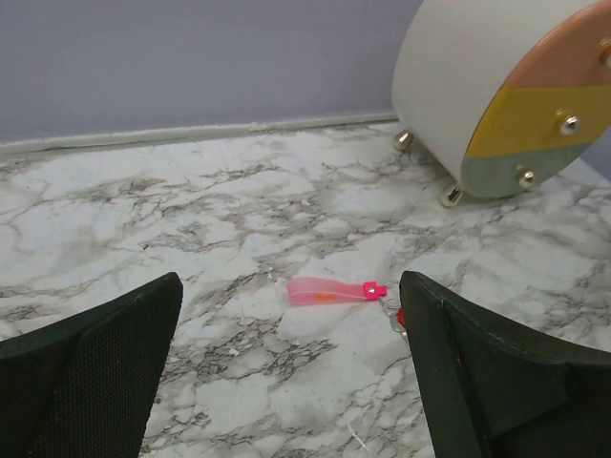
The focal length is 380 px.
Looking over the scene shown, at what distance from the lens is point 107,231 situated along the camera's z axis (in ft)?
1.260

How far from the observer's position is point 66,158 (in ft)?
1.465

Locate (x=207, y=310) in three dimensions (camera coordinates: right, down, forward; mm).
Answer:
(-93, 70, 343)

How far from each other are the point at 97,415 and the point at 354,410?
0.253 m

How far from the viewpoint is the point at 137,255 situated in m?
0.370

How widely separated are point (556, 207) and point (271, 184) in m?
0.407

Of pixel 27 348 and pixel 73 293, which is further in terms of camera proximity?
pixel 73 293

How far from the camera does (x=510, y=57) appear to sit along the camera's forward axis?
343mm

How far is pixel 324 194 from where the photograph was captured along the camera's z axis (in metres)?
0.473

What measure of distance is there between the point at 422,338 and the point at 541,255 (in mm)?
422

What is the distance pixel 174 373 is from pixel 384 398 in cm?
17.5

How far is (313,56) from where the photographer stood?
1.724 feet

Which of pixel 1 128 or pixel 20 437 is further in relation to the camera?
pixel 1 128

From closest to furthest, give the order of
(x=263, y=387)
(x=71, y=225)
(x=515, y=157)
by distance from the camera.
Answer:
1. (x=263, y=387)
2. (x=71, y=225)
3. (x=515, y=157)

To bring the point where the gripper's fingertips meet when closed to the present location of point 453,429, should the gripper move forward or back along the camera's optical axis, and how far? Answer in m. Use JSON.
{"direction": "back", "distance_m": 0.051}

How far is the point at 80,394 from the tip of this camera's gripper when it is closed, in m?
0.082

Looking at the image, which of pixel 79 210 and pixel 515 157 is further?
pixel 515 157

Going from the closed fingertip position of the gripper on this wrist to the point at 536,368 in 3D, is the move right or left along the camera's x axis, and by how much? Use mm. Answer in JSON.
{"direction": "right", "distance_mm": 46}

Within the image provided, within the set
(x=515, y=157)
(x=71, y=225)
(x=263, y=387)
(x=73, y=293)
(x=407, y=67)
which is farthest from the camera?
(x=407, y=67)

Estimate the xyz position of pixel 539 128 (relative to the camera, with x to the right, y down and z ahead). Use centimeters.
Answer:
(25.4, -11.6, 40.8)

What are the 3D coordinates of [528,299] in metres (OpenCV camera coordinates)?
(0.243, 0.072, 0.411)

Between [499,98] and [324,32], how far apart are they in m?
0.263

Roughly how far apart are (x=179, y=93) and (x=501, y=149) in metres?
0.405

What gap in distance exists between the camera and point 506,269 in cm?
43.5

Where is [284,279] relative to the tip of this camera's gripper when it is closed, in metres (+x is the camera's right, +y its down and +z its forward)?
(-0.018, 0.027, 0.230)

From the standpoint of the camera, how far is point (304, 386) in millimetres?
310

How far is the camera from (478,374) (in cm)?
8.4
